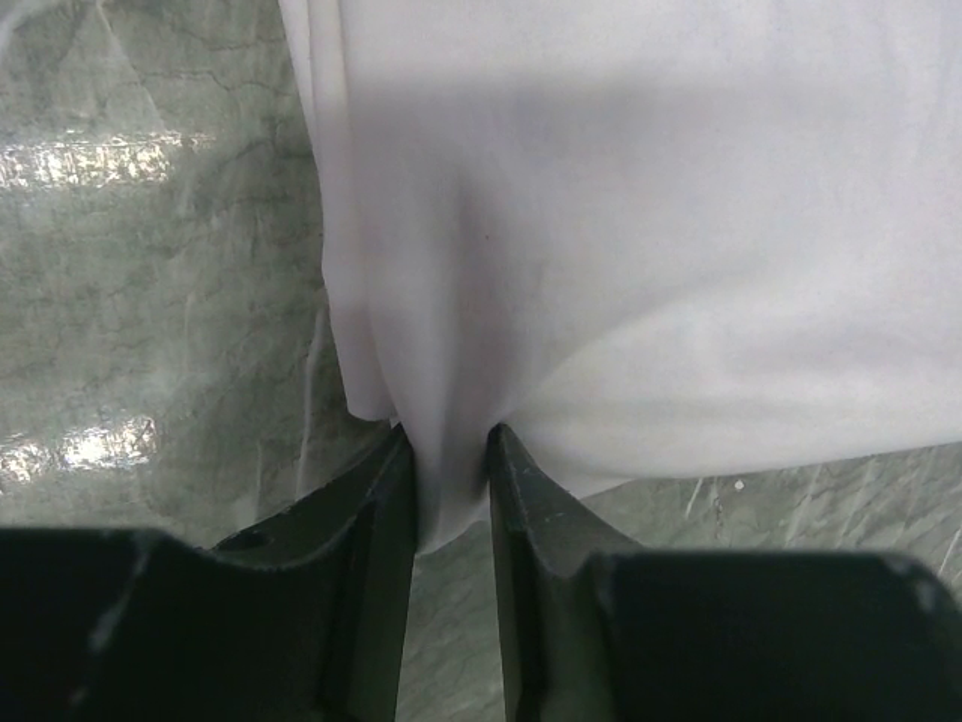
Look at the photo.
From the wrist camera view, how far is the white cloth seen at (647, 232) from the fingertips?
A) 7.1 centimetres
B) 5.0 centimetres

A

